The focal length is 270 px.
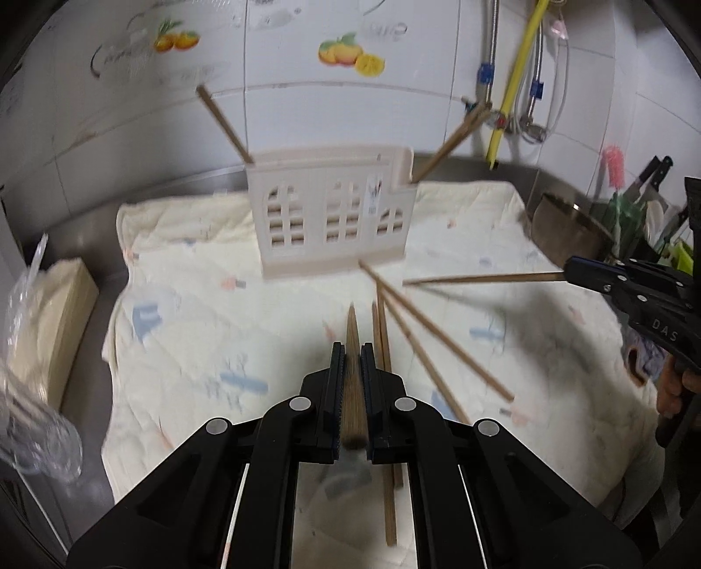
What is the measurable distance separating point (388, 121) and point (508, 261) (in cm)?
29.1

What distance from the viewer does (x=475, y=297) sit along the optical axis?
315mm

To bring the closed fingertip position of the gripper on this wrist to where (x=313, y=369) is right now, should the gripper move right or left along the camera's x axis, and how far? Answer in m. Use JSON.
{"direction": "left", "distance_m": 0.035}

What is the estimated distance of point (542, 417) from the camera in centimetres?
19.0

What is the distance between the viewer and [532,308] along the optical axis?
11.91 inches

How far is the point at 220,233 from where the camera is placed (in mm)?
336

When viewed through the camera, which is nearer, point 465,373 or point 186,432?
point 186,432

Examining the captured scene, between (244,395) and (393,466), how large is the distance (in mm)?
136

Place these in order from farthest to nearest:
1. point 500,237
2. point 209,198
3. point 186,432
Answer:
point 500,237, point 209,198, point 186,432

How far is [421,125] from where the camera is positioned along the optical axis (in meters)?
0.386

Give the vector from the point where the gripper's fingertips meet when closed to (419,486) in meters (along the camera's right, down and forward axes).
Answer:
(0.016, 0.014, -0.080)

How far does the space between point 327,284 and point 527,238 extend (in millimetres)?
401

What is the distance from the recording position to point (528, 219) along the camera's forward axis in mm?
504

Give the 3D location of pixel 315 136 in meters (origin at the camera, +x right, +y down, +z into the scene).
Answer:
(-0.055, -0.212, 0.348)

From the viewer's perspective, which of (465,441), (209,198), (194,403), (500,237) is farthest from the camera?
(500,237)

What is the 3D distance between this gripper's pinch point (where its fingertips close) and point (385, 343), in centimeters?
13.1

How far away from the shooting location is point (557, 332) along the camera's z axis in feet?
0.887

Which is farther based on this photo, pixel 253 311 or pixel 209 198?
pixel 209 198

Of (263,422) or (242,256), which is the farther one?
(242,256)

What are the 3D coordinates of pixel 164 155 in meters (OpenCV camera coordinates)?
(-0.263, -0.177, 0.276)

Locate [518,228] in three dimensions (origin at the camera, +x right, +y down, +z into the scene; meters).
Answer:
(0.341, -0.114, 0.476)

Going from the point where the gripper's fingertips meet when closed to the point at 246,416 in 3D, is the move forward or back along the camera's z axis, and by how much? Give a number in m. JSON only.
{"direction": "forward", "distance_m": 0.061}

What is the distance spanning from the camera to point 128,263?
0.290m

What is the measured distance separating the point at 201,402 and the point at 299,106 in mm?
372

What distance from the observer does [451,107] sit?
0.377 m

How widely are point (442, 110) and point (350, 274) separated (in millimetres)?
327

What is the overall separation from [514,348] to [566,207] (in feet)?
1.316
